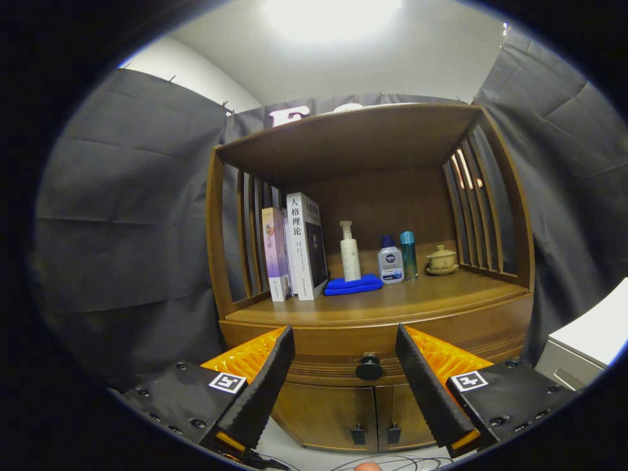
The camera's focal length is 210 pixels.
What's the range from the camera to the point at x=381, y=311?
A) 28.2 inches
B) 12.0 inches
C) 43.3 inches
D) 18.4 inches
B
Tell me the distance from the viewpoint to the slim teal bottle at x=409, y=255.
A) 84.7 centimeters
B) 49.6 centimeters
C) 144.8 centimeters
B
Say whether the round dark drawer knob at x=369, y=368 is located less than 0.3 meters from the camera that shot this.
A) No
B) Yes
B
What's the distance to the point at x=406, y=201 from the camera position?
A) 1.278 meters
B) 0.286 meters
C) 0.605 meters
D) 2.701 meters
C
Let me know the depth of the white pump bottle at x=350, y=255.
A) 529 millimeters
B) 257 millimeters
A
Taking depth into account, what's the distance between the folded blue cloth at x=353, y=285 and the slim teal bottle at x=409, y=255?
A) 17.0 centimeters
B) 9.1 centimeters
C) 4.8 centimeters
A
